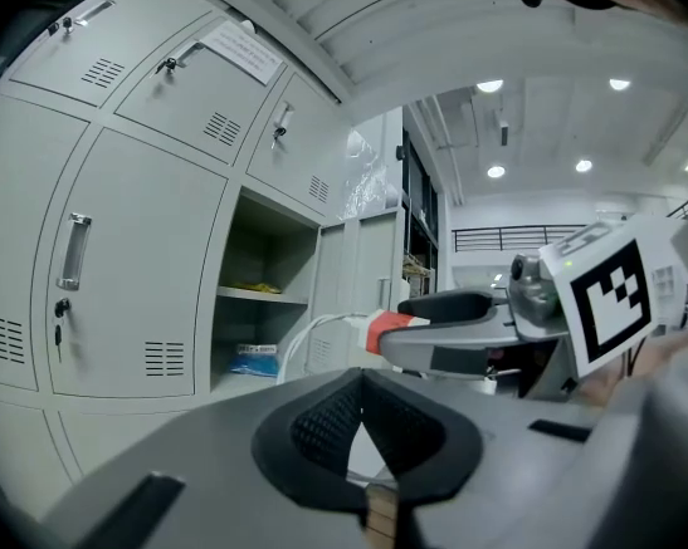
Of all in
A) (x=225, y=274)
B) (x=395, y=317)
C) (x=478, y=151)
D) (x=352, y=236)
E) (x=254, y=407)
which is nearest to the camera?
(x=254, y=407)

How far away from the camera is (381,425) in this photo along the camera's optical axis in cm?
8.3

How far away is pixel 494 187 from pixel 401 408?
7.251 meters

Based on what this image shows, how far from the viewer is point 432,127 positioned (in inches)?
135.58

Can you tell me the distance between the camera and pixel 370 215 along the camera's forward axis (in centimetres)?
42.6

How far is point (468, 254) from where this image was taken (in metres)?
5.462

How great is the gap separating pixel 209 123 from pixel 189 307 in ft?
1.178

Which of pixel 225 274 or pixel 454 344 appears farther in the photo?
pixel 225 274

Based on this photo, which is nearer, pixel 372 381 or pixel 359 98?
pixel 372 381

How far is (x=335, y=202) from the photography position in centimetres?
58.5

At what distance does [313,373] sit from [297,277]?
32.0 cm

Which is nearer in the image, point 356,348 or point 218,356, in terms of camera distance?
point 356,348

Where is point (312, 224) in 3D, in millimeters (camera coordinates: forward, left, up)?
(533, 91, 144)

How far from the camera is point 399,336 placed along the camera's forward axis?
132 mm

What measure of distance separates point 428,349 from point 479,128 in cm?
554.6

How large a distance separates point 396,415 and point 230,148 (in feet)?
1.607

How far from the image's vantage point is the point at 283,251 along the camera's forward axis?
0.737 meters

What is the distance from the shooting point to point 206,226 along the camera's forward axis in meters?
0.309

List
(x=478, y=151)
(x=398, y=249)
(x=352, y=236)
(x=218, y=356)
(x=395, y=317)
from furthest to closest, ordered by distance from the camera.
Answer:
(x=478, y=151), (x=218, y=356), (x=352, y=236), (x=398, y=249), (x=395, y=317)

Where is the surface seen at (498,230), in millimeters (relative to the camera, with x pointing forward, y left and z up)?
(4960, -4993, 1452)

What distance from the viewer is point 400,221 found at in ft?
1.236

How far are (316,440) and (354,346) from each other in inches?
13.85

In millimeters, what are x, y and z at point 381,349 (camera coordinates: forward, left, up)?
(142, -29, -60)
